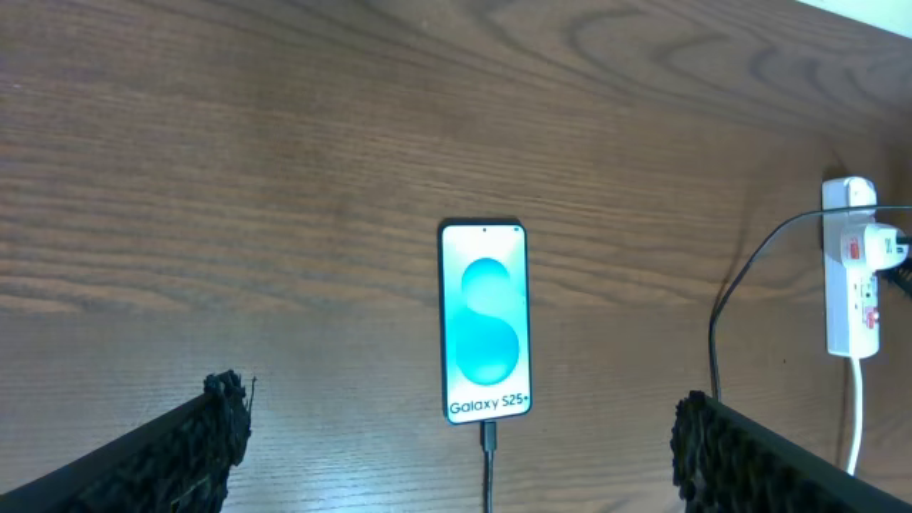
The physical length of the phone comes to roughly 16.0 centimetres.
The phone lies at roughly 37.2 centimetres from the camera.
